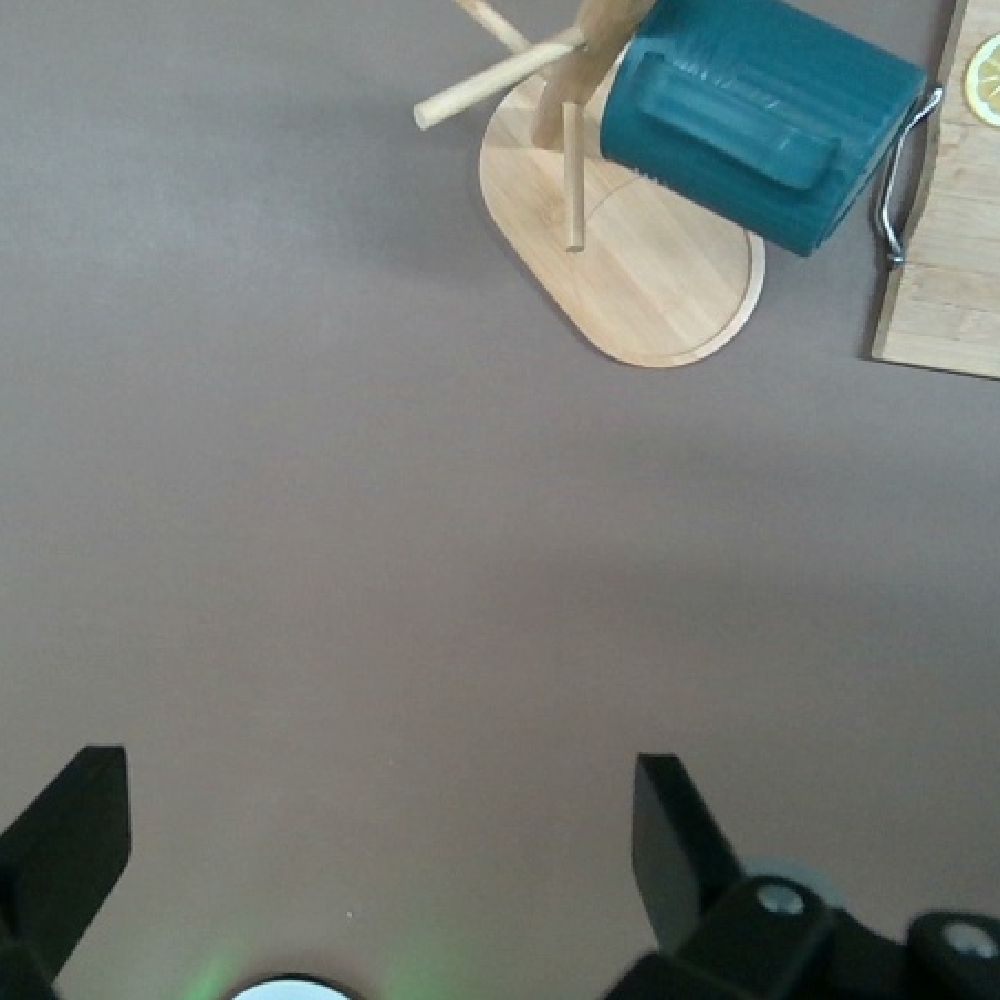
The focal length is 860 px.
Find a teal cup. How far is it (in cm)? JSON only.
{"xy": [746, 105], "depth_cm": 29.9}
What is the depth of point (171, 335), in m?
0.595
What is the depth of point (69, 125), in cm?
56.9
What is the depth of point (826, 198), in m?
0.310
